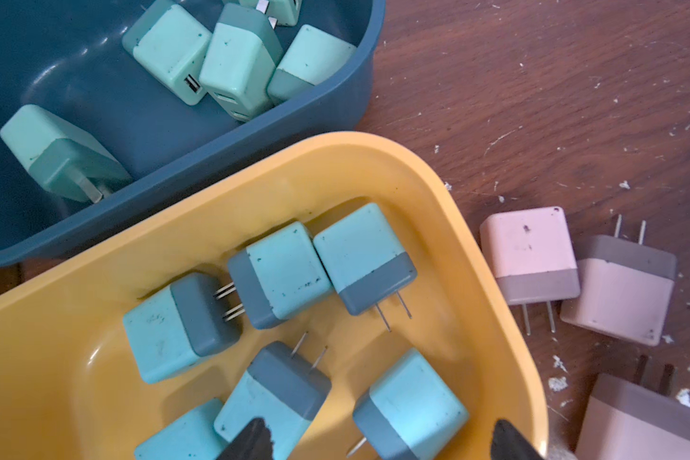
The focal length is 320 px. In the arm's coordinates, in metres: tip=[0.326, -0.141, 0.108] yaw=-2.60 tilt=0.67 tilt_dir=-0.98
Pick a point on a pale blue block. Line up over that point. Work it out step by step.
Pale blue block: pixel (411, 394)
Spot straight below the gripper: (381, 382)
Gap right in the picture ≈ 0.014 m
Gap up in the picture ≈ -0.005 m
Picture right, in the arm's axes = (cos(yaw), sin(yaw)) = (cos(-2.60), sin(-2.60)) = (-0.857, -0.516)
Picture up, in the arm's axes = (-sin(yaw), cos(yaw)) = (0.516, -0.857)
Move = gap right × picture right + gap up × picture up = 0.014 × (-0.857, -0.516) + (-0.005) × (0.516, -0.857) = (-0.015, -0.003) m
New position = tip + move = (0.326, -0.141) + (-0.015, -0.003) = (0.311, -0.144) m
Distance to move = √((-0.015)² + (-0.003)²) = 0.015 m
Lined up already (within 0.02 m)? 0.015 < 0.02, so yes
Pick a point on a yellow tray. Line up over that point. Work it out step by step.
Yellow tray: pixel (39, 404)
Spot straight below the gripper: (381, 382)
Gap right in the picture ≈ -0.186 m
Gap up in the picture ≈ -0.013 m
Picture right, in the arm's axes = (cos(yaw), sin(yaw)) = (cos(-2.60), sin(-2.60)) = (-0.857, -0.516)
Picture up, in the arm's axes = (-sin(yaw), cos(yaw)) = (0.516, -0.857)
Move = gap right × picture right + gap up × picture up = -0.186 × (-0.857, -0.516) + (-0.013) × (0.516, -0.857) = (0.153, 0.107) m
New position = tip + move = (0.326, -0.141) + (0.153, 0.107) = (0.479, -0.034) m
Distance to move = √(0.153² + 0.107²) = 0.187 m
Lined up already (within 0.02 m)? 0.187 ≥ 0.02, so no
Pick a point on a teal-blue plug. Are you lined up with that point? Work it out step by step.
Teal-blue plug: pixel (367, 262)
Spot straight below the gripper: (381, 382)
Gap right in the picture ≈ -0.007 m
Gap up in the picture ≈ 0.054 m
Picture right, in the arm's axes = (cos(yaw), sin(yaw)) = (cos(-2.60), sin(-2.60)) = (-0.857, -0.516)
Picture up, in the arm's axes = (-sin(yaw), cos(yaw)) = (0.516, -0.857)
Move = gap right × picture right + gap up × picture up = -0.007 × (-0.857, -0.516) + 0.054 × (0.516, -0.857) = (0.034, -0.043) m
New position = tip + move = (0.326, -0.141) + (0.034, -0.043) = (0.360, -0.184) m
Distance to move = √(0.034² + (-0.043)²) = 0.055 m
Lined up (within 0.02 m)? 0.055 ≥ 0.02, so no
